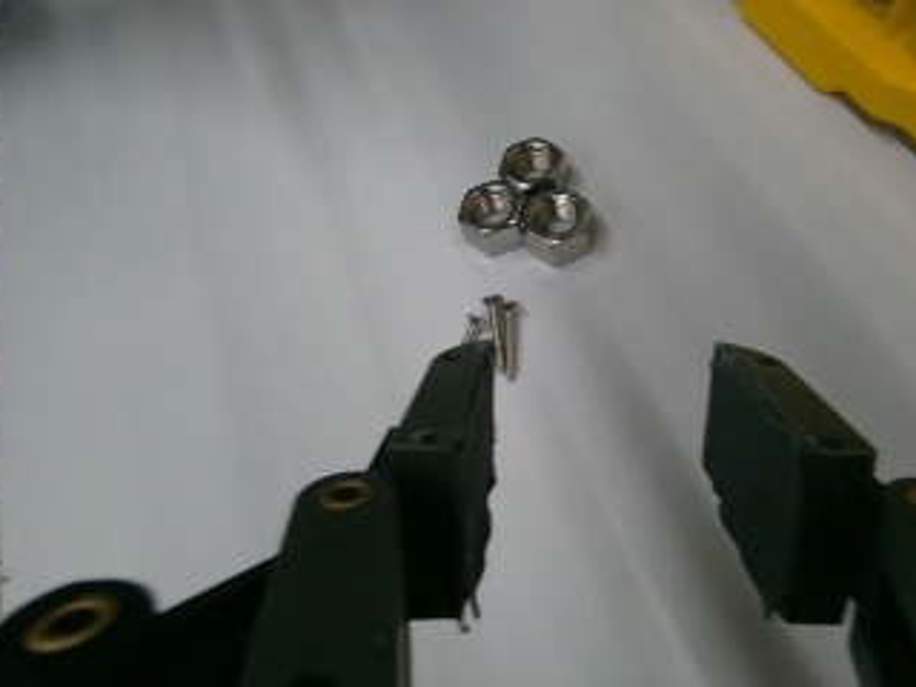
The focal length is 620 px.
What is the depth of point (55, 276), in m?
0.234
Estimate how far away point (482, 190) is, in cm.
20.1
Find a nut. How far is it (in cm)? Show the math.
Pixel: (556, 221)
Edges: (556, 190), (556, 264)
Size in the image = 264 - 190 = 74 px
Physical size ≈ 2.4 cm
Distance = focal length · physical size / size in the image = 620 · 2.4 / 74 = 20.1 cm
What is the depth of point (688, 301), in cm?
18.7
